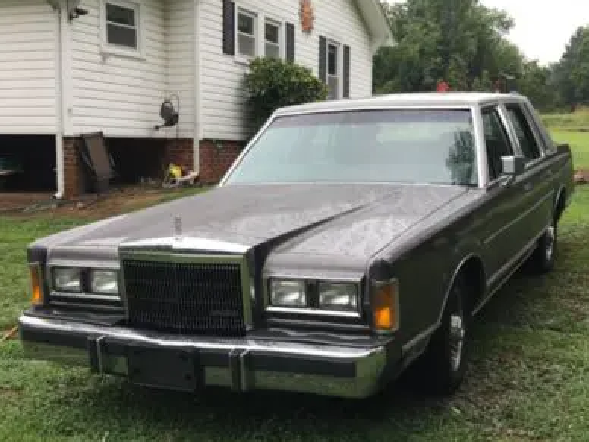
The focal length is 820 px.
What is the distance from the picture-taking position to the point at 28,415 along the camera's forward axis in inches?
159

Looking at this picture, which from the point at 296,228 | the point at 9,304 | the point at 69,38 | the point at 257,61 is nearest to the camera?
the point at 296,228

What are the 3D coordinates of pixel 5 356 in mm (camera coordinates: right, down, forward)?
(-1737, 813, 4946)

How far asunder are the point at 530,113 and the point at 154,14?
28.5 ft

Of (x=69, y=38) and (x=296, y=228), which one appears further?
(x=69, y=38)

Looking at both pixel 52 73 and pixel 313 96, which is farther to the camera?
pixel 313 96

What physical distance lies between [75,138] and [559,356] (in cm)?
898

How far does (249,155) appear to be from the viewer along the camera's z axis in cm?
562

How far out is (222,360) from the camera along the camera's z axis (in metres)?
3.43

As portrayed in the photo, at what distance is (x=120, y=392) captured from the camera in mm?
4339

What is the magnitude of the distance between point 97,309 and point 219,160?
10979 mm

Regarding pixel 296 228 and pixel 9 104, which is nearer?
pixel 296 228

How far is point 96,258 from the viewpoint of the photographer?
3883mm

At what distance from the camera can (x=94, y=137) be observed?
12451 mm

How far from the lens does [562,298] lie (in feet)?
20.2

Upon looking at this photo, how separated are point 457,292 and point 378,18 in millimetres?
18074

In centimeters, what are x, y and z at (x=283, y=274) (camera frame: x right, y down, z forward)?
(-5, 23, 348)

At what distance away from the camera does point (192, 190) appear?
1283 cm

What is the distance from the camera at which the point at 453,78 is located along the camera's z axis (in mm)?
68258

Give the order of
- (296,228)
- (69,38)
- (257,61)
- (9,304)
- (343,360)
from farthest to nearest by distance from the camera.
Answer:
1. (257,61)
2. (69,38)
3. (9,304)
4. (296,228)
5. (343,360)

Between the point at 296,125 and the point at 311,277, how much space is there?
2364 millimetres

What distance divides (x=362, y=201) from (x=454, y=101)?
1264 millimetres

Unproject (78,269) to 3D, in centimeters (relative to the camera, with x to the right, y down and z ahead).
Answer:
(-103, 23, 394)
